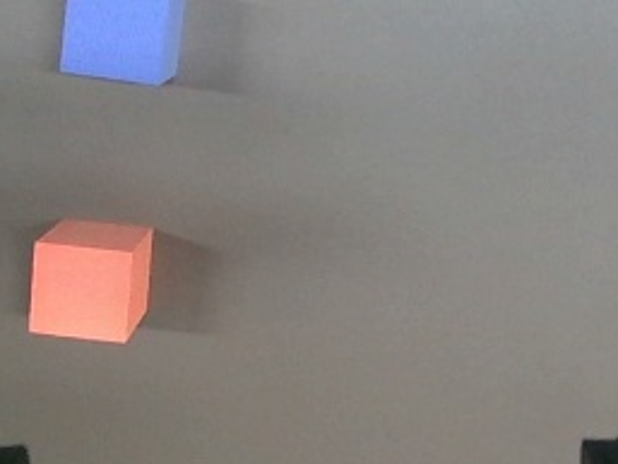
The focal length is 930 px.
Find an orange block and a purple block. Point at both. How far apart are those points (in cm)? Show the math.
Orange block: at (87, 280), depth ≈ 58.4 cm
Purple block: at (121, 30), depth ≈ 55.5 cm
Gap across the image ≈ 15.7 cm
Depth gap = 58.4 − 55.5 = 2.9 cm
Straight-line distance = √(gap across the image² + depth gap²) = √(15.7² + 2.9²) = 16.0 cm
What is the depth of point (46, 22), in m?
0.616
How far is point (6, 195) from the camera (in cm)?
63.5
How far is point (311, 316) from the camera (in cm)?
65.1
